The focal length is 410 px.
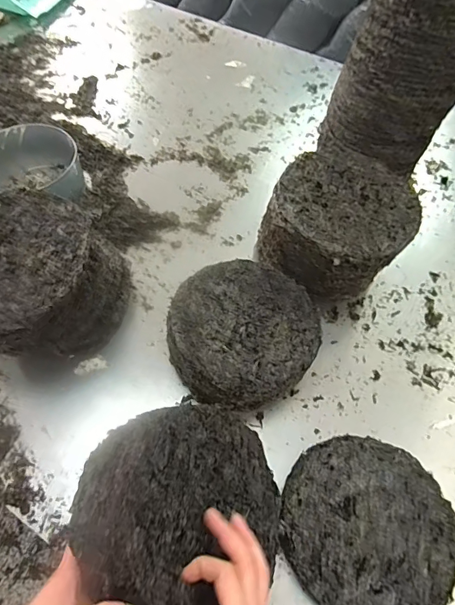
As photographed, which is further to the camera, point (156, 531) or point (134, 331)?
point (134, 331)

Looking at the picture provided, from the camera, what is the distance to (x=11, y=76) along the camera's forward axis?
972mm

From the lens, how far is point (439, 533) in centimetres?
46.8

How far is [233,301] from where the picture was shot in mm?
571

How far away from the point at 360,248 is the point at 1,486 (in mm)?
553

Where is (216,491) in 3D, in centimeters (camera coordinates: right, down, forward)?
(-1.1, 18.5, 38.7)

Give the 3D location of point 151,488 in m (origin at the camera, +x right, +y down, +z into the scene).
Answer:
(-0.063, 0.156, 0.329)

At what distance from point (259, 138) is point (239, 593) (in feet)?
2.69

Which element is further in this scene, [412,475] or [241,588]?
[412,475]

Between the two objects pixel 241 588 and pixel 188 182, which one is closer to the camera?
pixel 241 588

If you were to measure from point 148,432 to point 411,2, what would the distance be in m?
0.67

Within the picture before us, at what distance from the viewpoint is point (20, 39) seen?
1.07m

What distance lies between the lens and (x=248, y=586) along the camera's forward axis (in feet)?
1.05

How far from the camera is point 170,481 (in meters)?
0.35

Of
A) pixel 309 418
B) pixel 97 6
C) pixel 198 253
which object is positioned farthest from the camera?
pixel 97 6

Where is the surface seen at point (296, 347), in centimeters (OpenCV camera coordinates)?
(9.0, 6.0, 53.6)

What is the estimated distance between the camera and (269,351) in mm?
528

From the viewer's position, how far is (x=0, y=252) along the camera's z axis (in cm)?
50.3

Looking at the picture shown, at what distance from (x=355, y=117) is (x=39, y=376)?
68.6cm

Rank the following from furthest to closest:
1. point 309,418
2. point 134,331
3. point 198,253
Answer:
1. point 198,253
2. point 134,331
3. point 309,418

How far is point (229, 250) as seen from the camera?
2.380ft

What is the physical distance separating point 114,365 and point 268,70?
83.7 cm

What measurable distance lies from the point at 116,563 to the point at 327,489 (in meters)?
0.27
